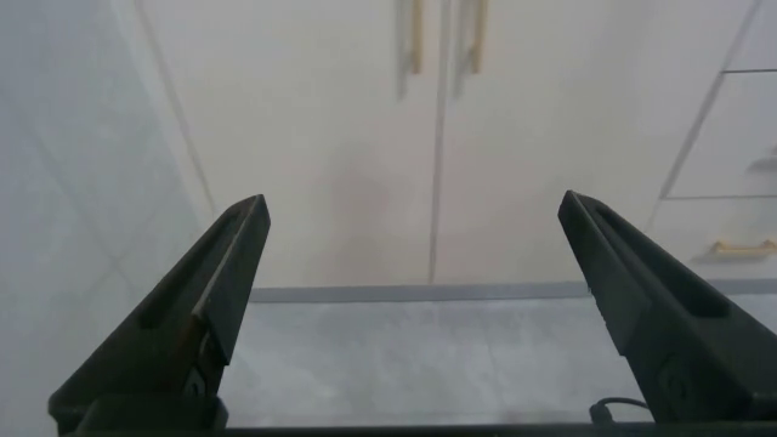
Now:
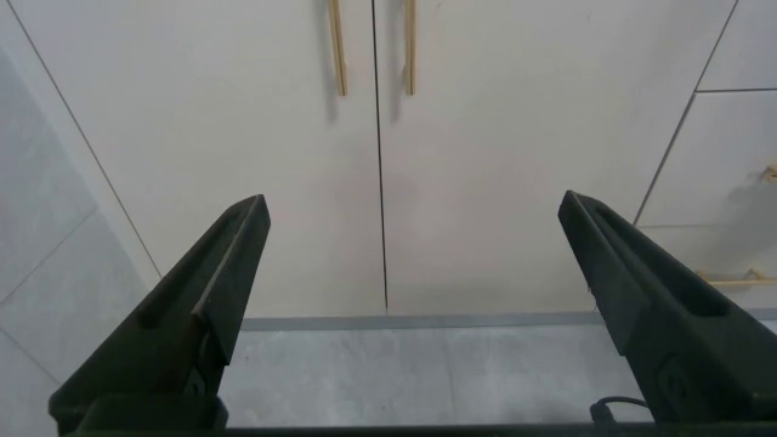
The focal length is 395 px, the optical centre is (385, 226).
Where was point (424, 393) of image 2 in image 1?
[465, 357]
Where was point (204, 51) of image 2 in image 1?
[296, 31]
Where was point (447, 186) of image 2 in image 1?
[498, 158]
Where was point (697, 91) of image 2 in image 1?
[725, 71]
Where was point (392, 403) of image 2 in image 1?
[436, 366]
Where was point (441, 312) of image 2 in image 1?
[480, 282]
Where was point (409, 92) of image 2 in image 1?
[474, 71]
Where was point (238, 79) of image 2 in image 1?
[323, 57]
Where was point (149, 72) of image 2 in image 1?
[245, 49]
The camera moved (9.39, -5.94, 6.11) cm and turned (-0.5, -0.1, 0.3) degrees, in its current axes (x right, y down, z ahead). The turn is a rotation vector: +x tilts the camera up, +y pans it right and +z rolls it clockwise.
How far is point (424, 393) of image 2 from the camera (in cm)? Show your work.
Match in image 1: (465, 357)
Lens distortion: small
Without the rotation = (465, 357) rotated by (0.5, 0.1, -0.3) degrees = (466, 353)
Disparity in x = 466 - 424 = 42 px
Pixels from centre = 466 - 385 = 81 px
Depth = (focal length · move right - pixels from centre · move ahead) / disparity = (395 · 9.39 - 81 · 6.11) / 42 = (3709.05 - 494.91) / 42 = 3214.14 / 42 = 76.5 cm
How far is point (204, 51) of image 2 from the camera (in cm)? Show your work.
Match in image 1: (296, 31)
Lens distortion: small
Without the rotation = (296, 31) rotated by (0.5, 0.1, -0.3) degrees = (295, 27)
Disparity in x = 295 - 204 = 91 px
Pixels from centre = 295 - 385 = -90 px
Depth = (focal length · move right - pixels from centre · move ahead) / disparity = (395 · 9.39 - (-90) · 6.11) / 91 = (3709.05 - (-549.9)) / 91 = 4258.95 / 91 = 46.8 cm
